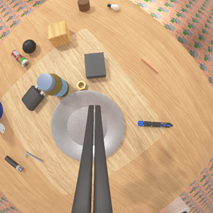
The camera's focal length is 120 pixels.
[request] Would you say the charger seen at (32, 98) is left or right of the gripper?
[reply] left
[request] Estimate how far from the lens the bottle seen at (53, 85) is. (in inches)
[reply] 7.5
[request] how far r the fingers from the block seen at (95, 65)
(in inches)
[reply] 6.5
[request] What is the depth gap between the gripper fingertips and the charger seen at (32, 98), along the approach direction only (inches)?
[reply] 4.7
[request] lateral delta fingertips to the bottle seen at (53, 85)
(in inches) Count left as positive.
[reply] 2.8
